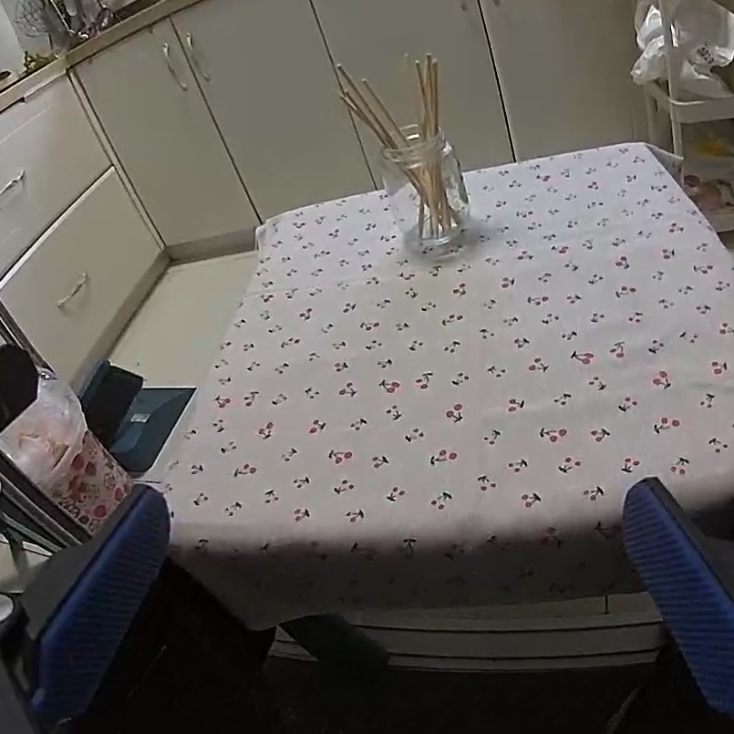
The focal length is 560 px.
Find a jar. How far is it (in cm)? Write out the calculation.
Pixel: (426, 190)
Opposite edges: (410, 128), (439, 251)
Size in the image = √((439 - 410)² + (251 - 128)²) = 126 px
Actual size ≈ 13.8 cm
Depth = focal length × actual size / size in the image = 560 × 13.8 / 126 = 61.3 cm
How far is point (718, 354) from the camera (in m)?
0.382
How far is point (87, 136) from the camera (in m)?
1.382
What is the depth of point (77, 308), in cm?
133.5
